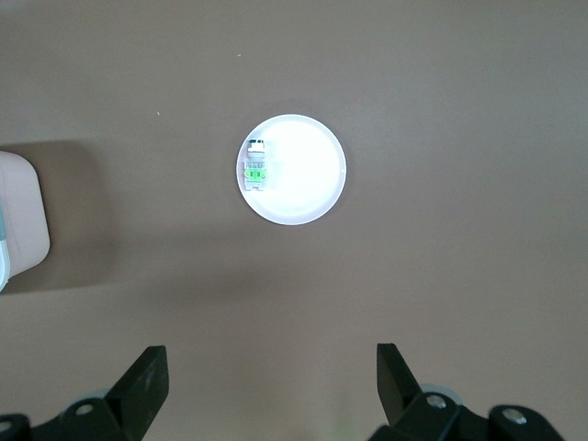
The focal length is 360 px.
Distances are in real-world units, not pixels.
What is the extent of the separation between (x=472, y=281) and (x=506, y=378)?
0.682 ft

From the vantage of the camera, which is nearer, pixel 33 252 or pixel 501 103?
pixel 33 252

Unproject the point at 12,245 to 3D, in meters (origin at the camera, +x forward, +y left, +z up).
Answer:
(0.502, 0.404, -0.034)

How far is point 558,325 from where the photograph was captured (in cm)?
66.2

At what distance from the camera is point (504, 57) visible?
1.951 ft

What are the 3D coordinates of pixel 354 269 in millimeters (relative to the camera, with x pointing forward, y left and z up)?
(640, -104, -86)

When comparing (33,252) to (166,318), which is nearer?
(33,252)

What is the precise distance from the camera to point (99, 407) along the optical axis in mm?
105

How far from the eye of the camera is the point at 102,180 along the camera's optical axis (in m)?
0.610

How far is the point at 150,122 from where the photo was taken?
0.599m

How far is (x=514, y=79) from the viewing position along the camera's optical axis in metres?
0.600

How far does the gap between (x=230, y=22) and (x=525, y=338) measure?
0.775 m

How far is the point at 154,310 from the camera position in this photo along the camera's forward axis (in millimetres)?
643

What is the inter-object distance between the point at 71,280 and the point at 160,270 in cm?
16.2

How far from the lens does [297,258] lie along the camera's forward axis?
63.5 centimetres

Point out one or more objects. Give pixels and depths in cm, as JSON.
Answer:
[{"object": "pink plate", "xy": [312, 187], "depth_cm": 61.4}]

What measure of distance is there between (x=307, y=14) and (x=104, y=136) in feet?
1.301
